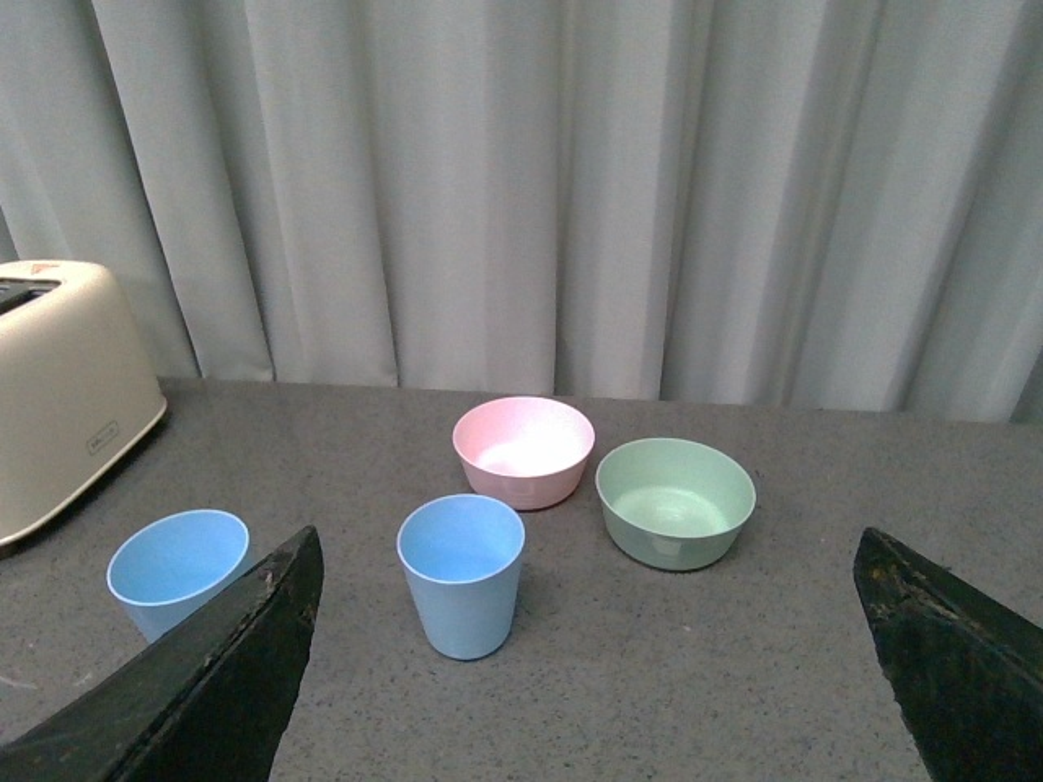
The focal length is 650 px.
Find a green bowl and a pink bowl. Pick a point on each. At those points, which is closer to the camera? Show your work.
Green bowl: pixel (675, 500), depth ~ 53.6 cm
Pink bowl: pixel (523, 450), depth ~ 60.0 cm
Compare the depths: 53.6 < 60.0
Answer: green bowl
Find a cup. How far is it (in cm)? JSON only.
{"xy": [176, 569], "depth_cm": 39.8}
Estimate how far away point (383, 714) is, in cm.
37.7
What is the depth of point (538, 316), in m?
0.653
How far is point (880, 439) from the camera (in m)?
0.625
